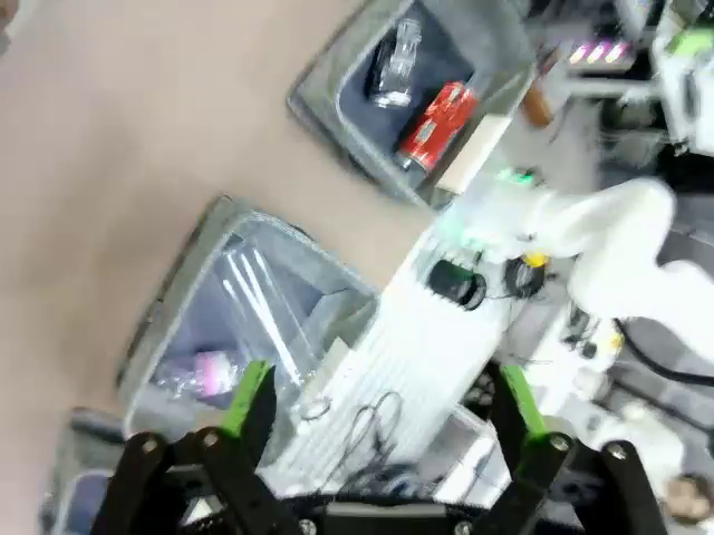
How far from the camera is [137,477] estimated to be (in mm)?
82

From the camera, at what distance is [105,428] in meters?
0.40

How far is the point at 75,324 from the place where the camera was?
1.194 ft

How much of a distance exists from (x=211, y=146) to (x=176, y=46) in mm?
126

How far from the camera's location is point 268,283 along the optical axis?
1.589 ft

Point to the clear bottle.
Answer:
(206, 373)

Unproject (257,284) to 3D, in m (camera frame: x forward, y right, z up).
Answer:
(0.476, -0.131, 0.005)

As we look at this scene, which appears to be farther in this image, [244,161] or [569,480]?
[244,161]

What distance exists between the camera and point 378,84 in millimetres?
444

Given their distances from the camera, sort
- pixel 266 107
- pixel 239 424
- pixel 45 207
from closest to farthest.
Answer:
pixel 239 424, pixel 45 207, pixel 266 107

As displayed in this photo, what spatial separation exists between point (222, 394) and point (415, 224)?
1.208 feet

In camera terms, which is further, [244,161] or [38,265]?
[244,161]

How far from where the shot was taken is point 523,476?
0.279 ft

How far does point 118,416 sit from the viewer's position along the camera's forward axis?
412 mm

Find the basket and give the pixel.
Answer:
(166, 323)

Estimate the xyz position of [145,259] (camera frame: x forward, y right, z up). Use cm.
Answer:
(40.0, -24.3, 3.2)

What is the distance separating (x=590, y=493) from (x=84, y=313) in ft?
1.53

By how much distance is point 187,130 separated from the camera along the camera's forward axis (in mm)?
390

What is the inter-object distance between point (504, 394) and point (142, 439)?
0.385 ft
